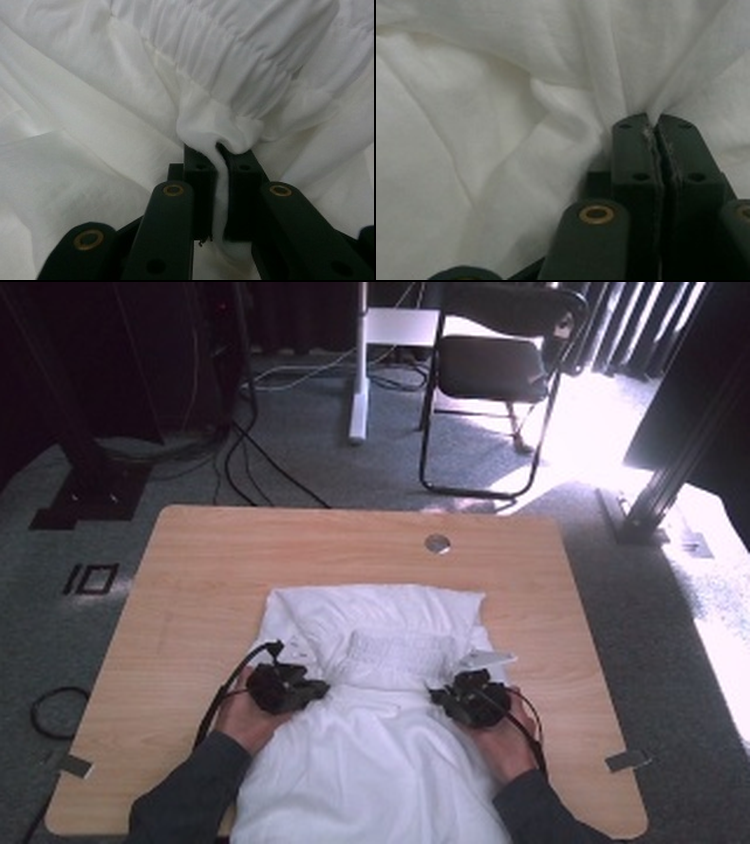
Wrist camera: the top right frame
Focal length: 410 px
<question>How far into the scene is the spot at pixel (418, 273), counting from the camera? Tell me briefly.</question>
<answer>Its depth is about 10.5 cm.</answer>
<question>Work out how far the spot at pixel (668, 10) is from the white cloth @ (628, 89). Tell me briefly.</question>
<answer>About 2.4 cm, straight-line.</answer>
<question>please estimate depth for the white cloth @ (628, 89)
Tell me briefly.</question>
<answer>Its depth is about 11.2 cm.</answer>
<question>How much distance lies between the spot at pixel (418, 273) and the spot at pixel (656, 126), point to point? Tell me briefly.</question>
<answer>They're about 7.0 cm apart.</answer>
<question>Depth estimate for the spot at pixel (677, 74), please. Tell me briefly.</question>
<answer>10.6 cm.</answer>
<question>Measure the spot at pixel (547, 104) to the spot at pixel (387, 164), straight line. Tell me briefly.</question>
<answer>It's about 4.4 cm.</answer>
<question>Looking at this photo, what's the depth of the spot at pixel (387, 164)? Tell me briefly.</question>
<answer>11.2 cm from the camera.</answer>
<question>Are the camera and the spot at pixel (547, 104) separated by more than 20 cm? (Y/N)</question>
<answer>N</answer>
